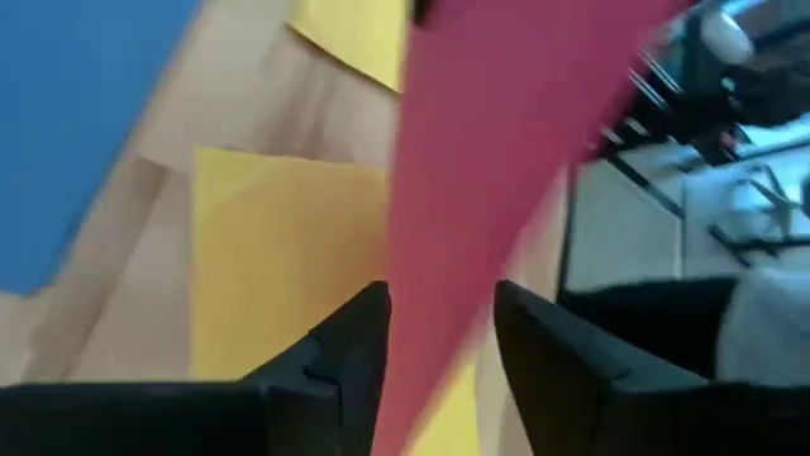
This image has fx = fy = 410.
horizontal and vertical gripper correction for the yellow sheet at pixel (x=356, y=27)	5.8 cm to the left, 10.3 cm up.
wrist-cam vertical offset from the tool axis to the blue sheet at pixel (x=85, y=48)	7.6 cm up.
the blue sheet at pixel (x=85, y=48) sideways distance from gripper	21.0 cm to the left.
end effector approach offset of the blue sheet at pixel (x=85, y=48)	17.6 cm.
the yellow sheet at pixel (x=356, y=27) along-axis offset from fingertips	30.9 cm.
